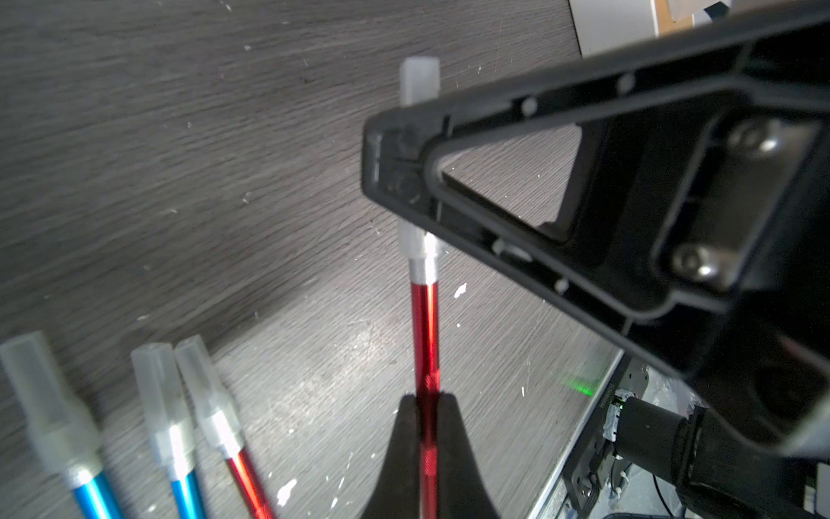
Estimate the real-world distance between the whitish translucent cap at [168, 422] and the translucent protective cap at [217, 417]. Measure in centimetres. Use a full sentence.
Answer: The real-world distance between the whitish translucent cap at [168, 422] and the translucent protective cap at [217, 417] is approximately 1.5 cm.
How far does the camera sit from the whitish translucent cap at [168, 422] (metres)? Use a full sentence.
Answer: Measured from the camera, the whitish translucent cap at [168, 422] is 0.104 m away.
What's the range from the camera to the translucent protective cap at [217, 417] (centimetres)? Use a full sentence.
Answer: Measured from the camera, the translucent protective cap at [217, 417] is 11.3 cm away.
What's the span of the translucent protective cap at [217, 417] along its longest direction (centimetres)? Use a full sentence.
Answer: The estimated length of the translucent protective cap at [217, 417] is 4.9 cm.
